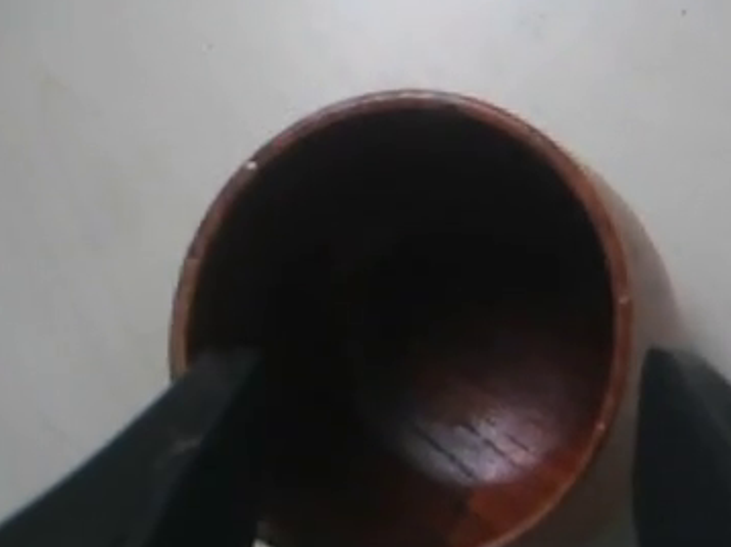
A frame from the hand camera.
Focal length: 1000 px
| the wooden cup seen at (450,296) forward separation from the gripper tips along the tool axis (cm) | 9 |
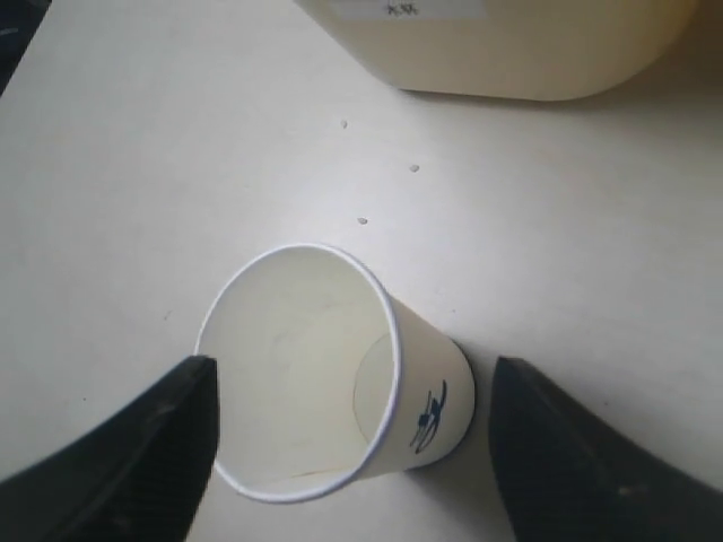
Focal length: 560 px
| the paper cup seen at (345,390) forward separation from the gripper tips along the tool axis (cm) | 10 |
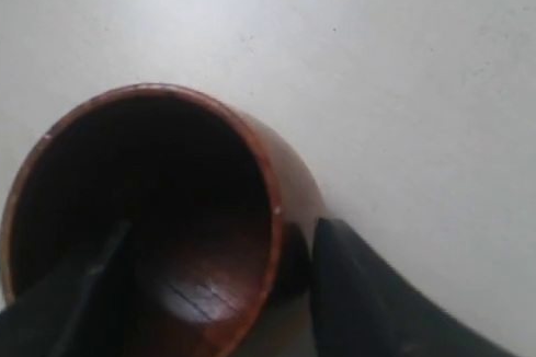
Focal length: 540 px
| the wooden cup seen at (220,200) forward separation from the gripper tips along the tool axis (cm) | 5 |
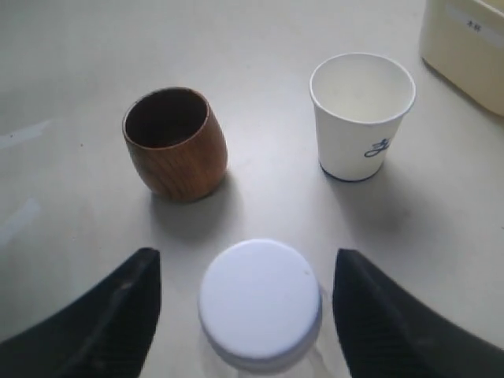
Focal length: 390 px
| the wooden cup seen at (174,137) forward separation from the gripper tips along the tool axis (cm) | 23 |
